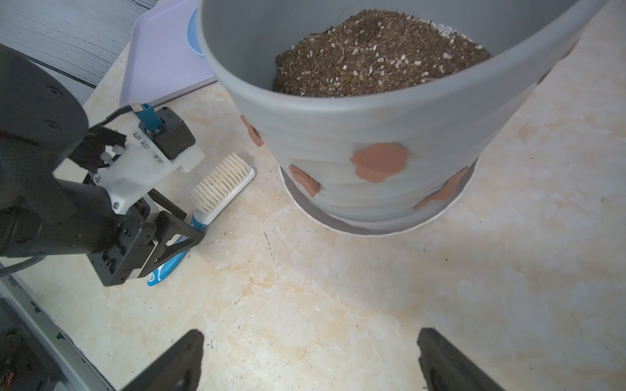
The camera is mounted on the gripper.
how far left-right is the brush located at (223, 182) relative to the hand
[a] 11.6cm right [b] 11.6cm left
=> [b] 11.6cm left
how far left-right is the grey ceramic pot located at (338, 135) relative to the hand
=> 1.0cm right.
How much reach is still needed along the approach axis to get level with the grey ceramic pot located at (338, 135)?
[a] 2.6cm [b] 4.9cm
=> [a] 2.6cm
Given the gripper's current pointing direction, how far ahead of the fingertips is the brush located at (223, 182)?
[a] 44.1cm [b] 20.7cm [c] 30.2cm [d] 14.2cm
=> [b] 20.7cm
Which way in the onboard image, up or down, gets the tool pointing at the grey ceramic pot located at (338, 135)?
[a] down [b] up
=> [b] up
